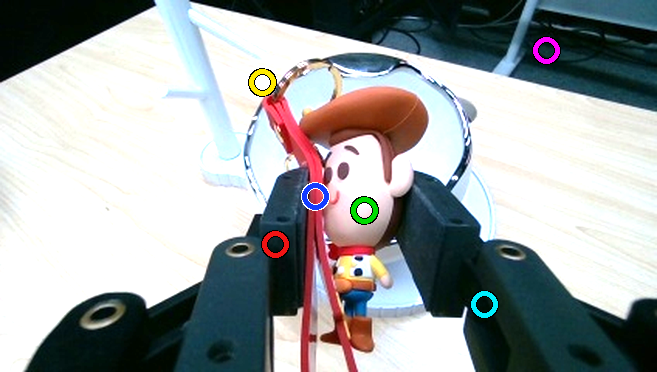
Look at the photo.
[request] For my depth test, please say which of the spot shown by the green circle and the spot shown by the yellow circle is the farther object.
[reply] the spot shown by the yellow circle
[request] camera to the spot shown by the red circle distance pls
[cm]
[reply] about 7.4 centimetres
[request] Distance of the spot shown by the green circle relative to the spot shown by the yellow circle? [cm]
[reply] about 35.0 centimetres
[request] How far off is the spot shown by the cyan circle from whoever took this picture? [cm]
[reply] about 6.8 centimetres
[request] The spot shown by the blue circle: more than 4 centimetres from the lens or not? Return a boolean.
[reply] true
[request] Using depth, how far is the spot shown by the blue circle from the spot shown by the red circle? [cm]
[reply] about 2.5 centimetres
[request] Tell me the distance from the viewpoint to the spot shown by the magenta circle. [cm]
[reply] about 162.3 centimetres
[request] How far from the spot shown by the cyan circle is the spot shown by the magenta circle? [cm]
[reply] about 198.5 centimetres
